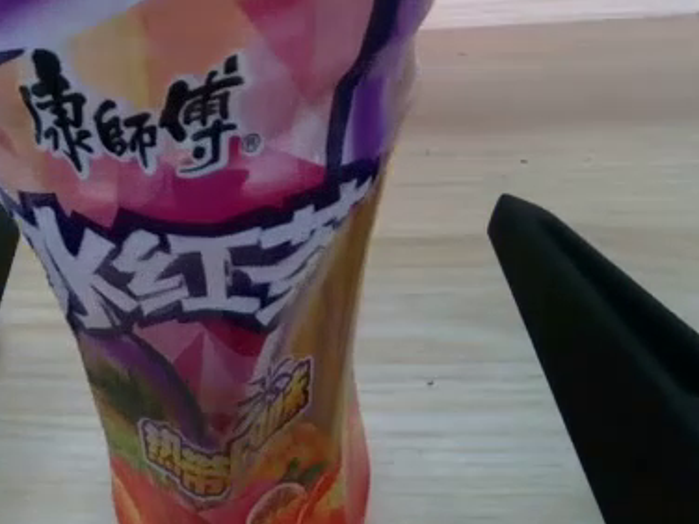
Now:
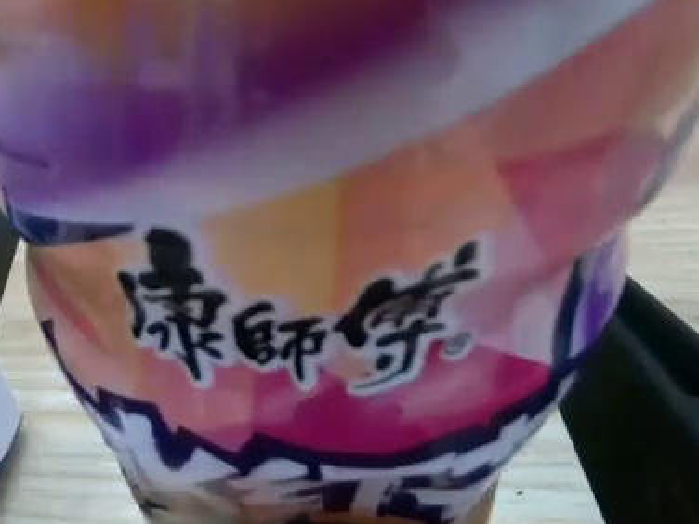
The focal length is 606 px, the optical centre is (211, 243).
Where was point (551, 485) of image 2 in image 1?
[457, 377]
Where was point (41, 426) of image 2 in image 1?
[13, 335]
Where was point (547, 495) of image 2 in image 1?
[453, 384]
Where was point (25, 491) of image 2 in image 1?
out of view
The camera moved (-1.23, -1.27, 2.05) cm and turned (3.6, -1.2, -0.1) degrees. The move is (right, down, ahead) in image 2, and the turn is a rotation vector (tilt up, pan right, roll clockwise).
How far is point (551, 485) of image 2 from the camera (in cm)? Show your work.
Same point in image 1: (457, 377)
Lens distortion: small
With the camera's turn undone = (457, 377) rotated by (-3.6, 1.2, 0.1) degrees = (476, 419)
Parallax in x = 476 − 551 = -75 px
Pixels from centre = 476 − 211 = 265 px
Depth = (focal length × move right − pixels from centre × move ahead) ÷ parallax = (606 × (-1.23) − 265 × 2.05) ÷ (-75) = (-745.38 − 543.25) ÷ (-75) = -1288.63 ÷ (-75) = 17.2 cm
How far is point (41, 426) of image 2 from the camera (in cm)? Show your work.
Same point in image 1: (13, 335)
Lens distortion: small
With the camera's turn undone = (13, 335) rotated by (-3.6, 1.2, 0.1) degrees = (25, 373)
Parallax in y = 373 − 426 = -53 px
Pixels from centre = 373 − 243 = 130 px
Depth = (focal length × move down − pixels from centre × move ahead) ÷ parallax = (606 × (-1.27) − 130 × 2.05) ÷ (-53) = (-769.62 − 266.5) ÷ (-53) = -1036.12 ÷ (-53) = 19.5 cm
